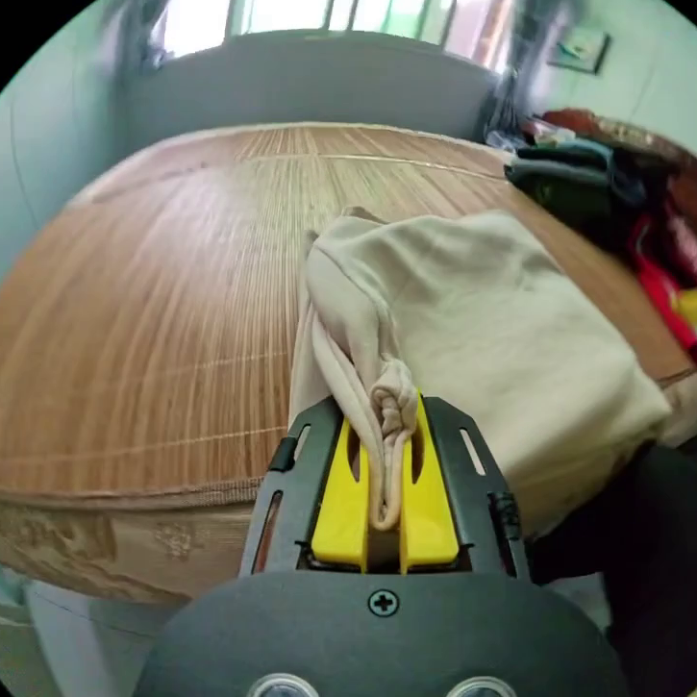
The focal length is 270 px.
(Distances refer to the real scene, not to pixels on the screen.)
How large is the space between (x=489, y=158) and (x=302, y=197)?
1.333 metres

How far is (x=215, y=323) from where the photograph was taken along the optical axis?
31.6 cm

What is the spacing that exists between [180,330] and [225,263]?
0.443 feet

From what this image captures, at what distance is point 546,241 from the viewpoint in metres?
0.565

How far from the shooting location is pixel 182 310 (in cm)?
33.2

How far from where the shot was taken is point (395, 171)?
717 millimetres

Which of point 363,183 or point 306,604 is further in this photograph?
point 363,183

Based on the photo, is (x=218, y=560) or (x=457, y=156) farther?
(x=457, y=156)

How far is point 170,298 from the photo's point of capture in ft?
1.140

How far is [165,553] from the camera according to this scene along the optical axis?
0.529 ft

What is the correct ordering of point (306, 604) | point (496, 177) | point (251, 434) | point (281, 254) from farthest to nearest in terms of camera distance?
point (496, 177), point (281, 254), point (251, 434), point (306, 604)

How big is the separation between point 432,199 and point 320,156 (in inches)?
16.73

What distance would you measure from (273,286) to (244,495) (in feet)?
0.854

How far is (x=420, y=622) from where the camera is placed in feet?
0.109

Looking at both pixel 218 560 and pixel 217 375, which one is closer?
pixel 218 560

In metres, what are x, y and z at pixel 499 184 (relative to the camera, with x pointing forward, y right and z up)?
(0.839, 0.540, 0.650)

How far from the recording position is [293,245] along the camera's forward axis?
16.63 inches

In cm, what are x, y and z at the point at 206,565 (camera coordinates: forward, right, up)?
(16.0, -12.5, -16.9)

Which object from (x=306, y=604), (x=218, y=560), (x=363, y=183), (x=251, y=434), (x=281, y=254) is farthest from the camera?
(x=363, y=183)

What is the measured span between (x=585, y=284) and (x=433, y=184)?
1.584ft

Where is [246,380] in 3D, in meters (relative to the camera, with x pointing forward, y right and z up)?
(0.267, -0.104, -0.030)

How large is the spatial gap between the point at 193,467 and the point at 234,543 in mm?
76

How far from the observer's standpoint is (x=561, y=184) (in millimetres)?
668
